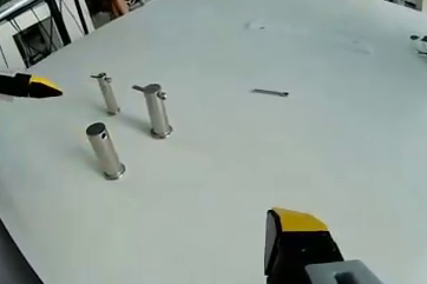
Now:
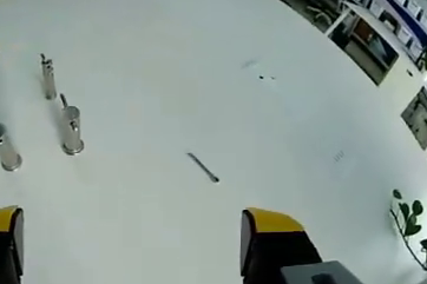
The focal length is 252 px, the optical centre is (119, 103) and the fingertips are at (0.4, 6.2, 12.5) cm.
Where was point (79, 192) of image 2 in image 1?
[191, 159]
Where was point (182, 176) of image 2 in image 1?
[260, 105]
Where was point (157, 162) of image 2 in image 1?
[235, 106]
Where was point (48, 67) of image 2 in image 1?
[106, 80]
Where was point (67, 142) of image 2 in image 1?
[156, 127]
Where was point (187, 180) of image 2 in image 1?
[266, 105]
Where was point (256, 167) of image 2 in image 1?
[305, 74]
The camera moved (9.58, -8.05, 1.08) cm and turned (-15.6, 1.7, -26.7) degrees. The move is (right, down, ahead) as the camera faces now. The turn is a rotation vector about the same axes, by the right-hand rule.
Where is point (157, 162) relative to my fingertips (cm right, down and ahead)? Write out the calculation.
Match in image 1: (235, 106)
Lens distortion: too large to triangulate
Depth by eye ≈ 29.3 cm
Right of the camera ≈ 4.5 cm
Down from the camera ≈ 7.0 cm
Offset = (right, down, depth) − fingertips = (4.5, 7.0, 29.3) − (0.4, 6.2, 12.5) = (4.1, 0.8, 16.8) cm
Between the fingers? no
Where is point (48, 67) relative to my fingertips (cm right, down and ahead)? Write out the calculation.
Match in image 1: (106, 80)
Lens distortion: small
With the camera's turn undone = (106, 80) rotated by (15.6, -1.7, 26.7) degrees = (127, 4)
Disparity in x = 127 − 48 = 79 px
Pixels from centre = 127 − 119 = 8 px
Depth = (focal length × move right − pixels from centre × move ahead) / disparity = (252 × 9.58 − 8 × 1.08) / 79 = (2414.16 − 8.64) / 79 = 2405.52 / 79 = 30.4 cm
Right of the camera ≈ -8.8 cm
Down from the camera ≈ -4.4 cm
Offset = (right, down, depth) − fingertips = (-8.8, -4.4, 30.4) − (0.4, 6.2, 12.5) = (-9.2, -10.6, 17.9) cm
Between the fingers? no
